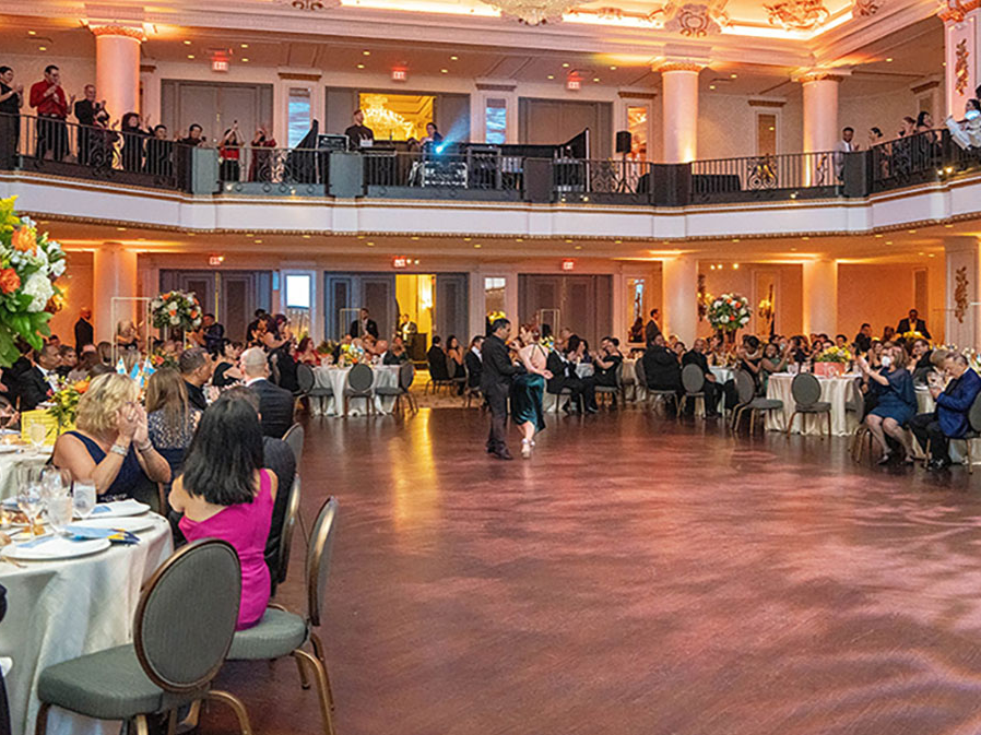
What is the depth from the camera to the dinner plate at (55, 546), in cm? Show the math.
Edges: (1, 551), (110, 544)
Real size across the line of sight ≈ 35.6 cm
Size in the image = √((110 − 1)² + (551 − 544)²) = 109 px
Focal length ≈ 1030 px
Depth = focal length × real size ÷ size in the image = 1030 × 35.6 ÷ 109 = 336.4 cm
